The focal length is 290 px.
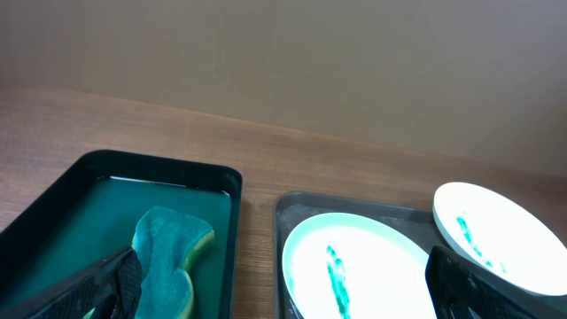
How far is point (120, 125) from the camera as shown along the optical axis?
0.48 metres

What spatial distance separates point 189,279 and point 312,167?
30.3cm

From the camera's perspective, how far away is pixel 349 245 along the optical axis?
349mm

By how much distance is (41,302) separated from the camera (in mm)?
65

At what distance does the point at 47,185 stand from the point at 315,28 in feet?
1.56

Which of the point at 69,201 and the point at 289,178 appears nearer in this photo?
the point at 69,201

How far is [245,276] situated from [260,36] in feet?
1.39

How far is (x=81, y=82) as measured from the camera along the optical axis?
0.56 meters

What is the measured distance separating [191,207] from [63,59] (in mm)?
432

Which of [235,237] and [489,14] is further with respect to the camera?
[489,14]

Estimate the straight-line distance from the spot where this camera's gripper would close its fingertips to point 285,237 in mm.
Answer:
254

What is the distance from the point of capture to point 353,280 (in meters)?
0.30

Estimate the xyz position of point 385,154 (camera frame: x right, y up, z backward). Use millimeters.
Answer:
(219, 12, -620)

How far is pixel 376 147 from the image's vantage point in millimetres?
642

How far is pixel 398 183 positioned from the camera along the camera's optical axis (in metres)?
0.52

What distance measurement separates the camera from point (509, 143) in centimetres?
68.5

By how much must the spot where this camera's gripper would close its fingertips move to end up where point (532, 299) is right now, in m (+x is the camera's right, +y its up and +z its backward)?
(0.054, 0.004, 0.034)

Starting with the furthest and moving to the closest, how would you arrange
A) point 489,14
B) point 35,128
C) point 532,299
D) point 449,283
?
point 489,14 → point 35,128 → point 449,283 → point 532,299

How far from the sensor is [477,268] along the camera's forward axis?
74 millimetres

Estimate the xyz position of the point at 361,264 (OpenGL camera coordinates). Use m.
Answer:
(0.089, -0.119, -0.327)

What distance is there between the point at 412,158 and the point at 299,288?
1.527 feet

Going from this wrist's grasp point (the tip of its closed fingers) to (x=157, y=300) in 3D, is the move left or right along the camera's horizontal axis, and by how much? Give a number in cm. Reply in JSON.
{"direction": "left", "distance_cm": 9.5}

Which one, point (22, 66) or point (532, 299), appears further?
point (22, 66)

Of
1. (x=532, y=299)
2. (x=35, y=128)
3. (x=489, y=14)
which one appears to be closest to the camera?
(x=532, y=299)

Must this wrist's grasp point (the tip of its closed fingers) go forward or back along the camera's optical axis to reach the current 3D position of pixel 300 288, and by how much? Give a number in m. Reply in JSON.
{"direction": "forward", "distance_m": 0.188}

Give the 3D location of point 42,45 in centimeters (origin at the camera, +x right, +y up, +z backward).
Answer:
(-44.2, 20.9, -51.9)

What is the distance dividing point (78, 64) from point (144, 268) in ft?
1.61
